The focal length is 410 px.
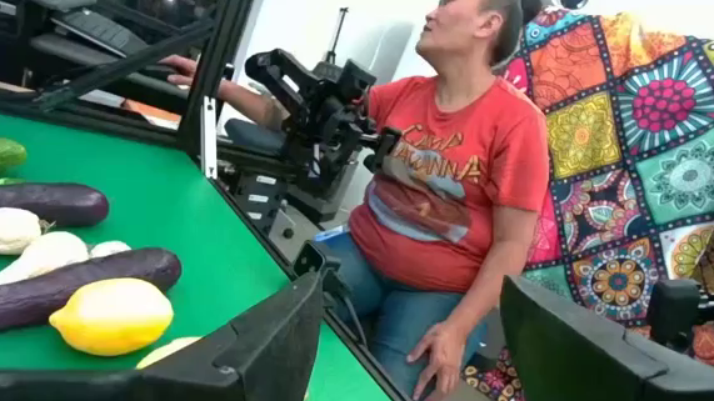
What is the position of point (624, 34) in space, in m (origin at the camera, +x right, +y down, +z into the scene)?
(1.054, -0.655, 1.566)

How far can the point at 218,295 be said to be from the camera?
1.310ft

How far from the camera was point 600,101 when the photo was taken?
157.0cm

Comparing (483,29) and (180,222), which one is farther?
(483,29)

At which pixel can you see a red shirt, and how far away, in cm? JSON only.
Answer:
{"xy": [453, 184], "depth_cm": 79.1}

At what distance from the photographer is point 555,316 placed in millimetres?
72

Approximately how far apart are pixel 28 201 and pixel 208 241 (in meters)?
0.17

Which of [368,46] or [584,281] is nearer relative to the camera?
[584,281]

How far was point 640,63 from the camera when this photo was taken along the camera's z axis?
1.49 metres

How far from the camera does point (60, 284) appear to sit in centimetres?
28.4

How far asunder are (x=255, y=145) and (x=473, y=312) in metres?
0.58

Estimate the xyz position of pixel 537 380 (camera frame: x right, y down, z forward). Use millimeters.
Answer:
(37, 37, 80)

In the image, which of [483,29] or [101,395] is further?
[483,29]

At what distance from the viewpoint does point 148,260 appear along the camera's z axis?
337mm

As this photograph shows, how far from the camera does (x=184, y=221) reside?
50.9cm

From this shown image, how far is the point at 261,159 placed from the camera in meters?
0.90

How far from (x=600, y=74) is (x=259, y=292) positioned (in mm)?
1697

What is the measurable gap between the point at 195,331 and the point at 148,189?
0.28 meters
